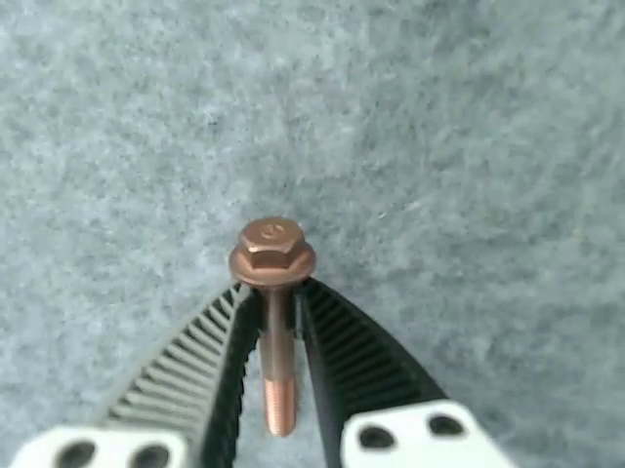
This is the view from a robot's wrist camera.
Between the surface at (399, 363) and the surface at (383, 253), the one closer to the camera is the surface at (399, 363).
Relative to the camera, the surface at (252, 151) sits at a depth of 13.1 cm.
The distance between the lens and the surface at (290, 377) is 13.0 cm.
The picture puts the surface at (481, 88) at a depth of 12.3 cm.
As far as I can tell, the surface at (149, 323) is 14.2 cm from the camera.
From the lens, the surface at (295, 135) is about 12.9 cm away.
